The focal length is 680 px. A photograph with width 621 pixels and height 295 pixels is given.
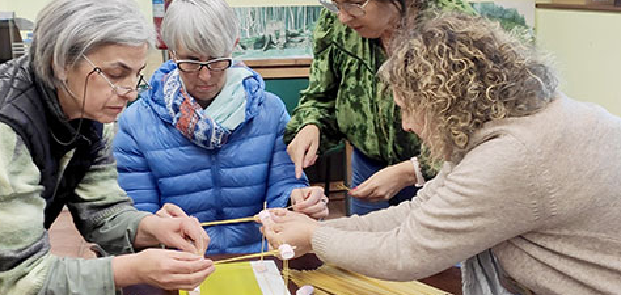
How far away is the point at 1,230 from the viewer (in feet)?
4.47

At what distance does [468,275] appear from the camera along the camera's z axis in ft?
5.05

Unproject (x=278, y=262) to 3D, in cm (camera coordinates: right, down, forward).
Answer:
(-9, 32, 187)

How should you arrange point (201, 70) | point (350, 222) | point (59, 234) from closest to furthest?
point (350, 222), point (201, 70), point (59, 234)

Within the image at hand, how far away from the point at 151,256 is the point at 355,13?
1.01 metres

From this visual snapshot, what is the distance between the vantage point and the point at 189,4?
7.30 feet

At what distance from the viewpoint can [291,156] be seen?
233 centimetres

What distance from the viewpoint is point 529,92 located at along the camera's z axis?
54.9 inches

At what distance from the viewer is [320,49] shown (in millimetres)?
2493

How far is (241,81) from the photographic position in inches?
94.2

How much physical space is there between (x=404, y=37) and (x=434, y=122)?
210mm

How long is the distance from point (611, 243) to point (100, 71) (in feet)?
3.66

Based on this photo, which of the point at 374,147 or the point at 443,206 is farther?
the point at 374,147

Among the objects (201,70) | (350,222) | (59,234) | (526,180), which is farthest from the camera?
(59,234)

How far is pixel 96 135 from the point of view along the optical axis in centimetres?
176

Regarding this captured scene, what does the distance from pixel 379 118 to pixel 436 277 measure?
0.73 m

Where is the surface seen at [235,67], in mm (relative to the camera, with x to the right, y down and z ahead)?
(-271, -287, 2460)

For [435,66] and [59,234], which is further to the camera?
[59,234]

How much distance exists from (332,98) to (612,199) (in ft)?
4.43

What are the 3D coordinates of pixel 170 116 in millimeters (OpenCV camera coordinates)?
(-468, -105, 2289)

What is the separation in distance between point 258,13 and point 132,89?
367cm

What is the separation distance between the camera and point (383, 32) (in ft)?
7.13
